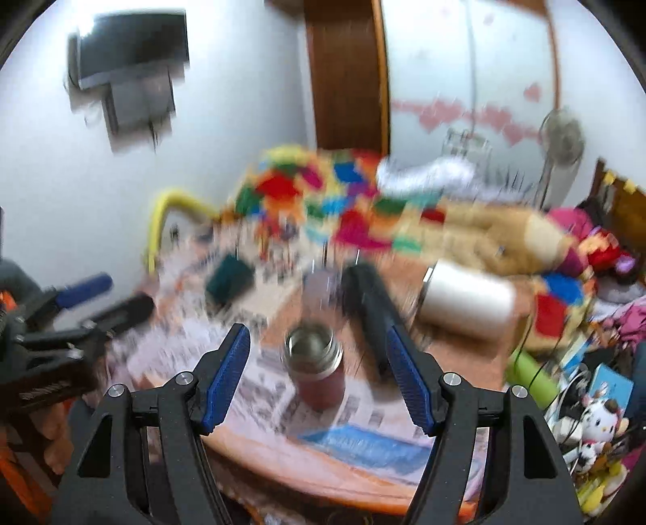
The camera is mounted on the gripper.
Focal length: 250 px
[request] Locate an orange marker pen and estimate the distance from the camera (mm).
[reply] This image doesn't seem to have an orange marker pen in it.
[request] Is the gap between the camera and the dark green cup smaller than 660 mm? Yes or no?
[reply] yes
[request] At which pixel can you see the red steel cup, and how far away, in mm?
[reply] 319,370, 210 mm
